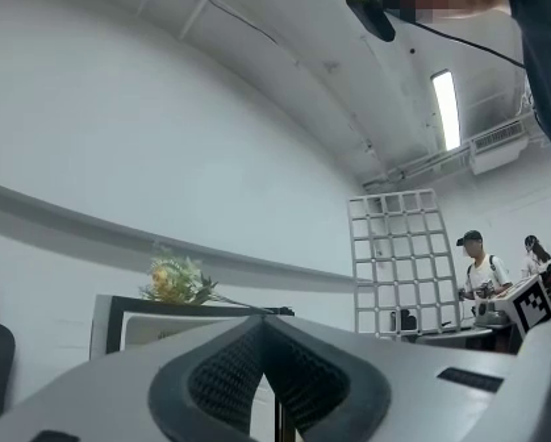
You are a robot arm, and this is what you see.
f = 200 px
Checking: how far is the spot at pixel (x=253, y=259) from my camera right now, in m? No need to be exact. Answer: about 1.1 meters
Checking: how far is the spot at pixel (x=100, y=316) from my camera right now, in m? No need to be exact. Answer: about 0.3 meters
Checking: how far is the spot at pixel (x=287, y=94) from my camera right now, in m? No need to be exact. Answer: about 1.8 meters
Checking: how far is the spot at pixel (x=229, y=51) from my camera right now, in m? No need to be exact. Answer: about 1.4 meters
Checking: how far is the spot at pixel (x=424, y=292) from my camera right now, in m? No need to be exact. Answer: about 2.5 meters
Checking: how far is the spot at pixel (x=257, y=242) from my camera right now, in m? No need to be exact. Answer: about 1.2 meters
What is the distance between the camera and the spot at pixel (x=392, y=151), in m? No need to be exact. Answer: about 2.6 meters
